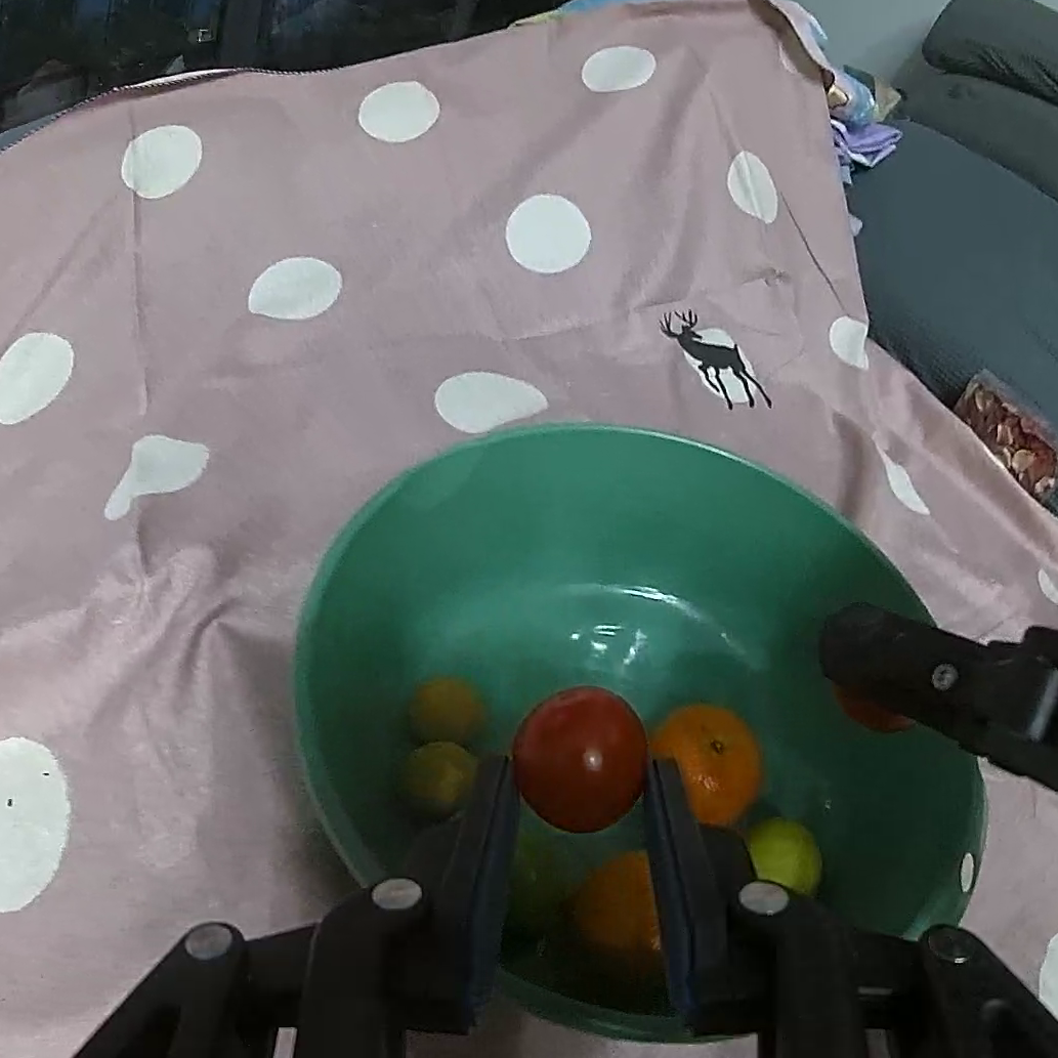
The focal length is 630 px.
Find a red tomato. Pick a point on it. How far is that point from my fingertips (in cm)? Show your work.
Where the fingertips would meet: pixel (586, 785), depth ≈ 13.1 cm
Red tomato: pixel (580, 758), depth ≈ 11.4 cm
Ahead = object depth - fingertip depth = 11.4 - 13.1 = -1.7 cm
Right of the fingertips ≈ -0.1 cm
Down from the fingertips ≈ -1.0 cm
Straight-line distance = √(ahead² + right² + down²) = √((-1.7)² + (-0.1)² + (-1.0)²) = 2.0 cm
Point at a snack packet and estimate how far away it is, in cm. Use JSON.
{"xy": [1015, 436], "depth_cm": 45.2}
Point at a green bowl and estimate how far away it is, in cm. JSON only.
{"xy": [482, 522], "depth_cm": 22.5}
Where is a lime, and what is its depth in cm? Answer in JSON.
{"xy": [785, 852], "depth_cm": 18.5}
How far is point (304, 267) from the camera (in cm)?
36.3
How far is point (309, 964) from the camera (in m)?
0.062
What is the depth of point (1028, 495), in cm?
45.9
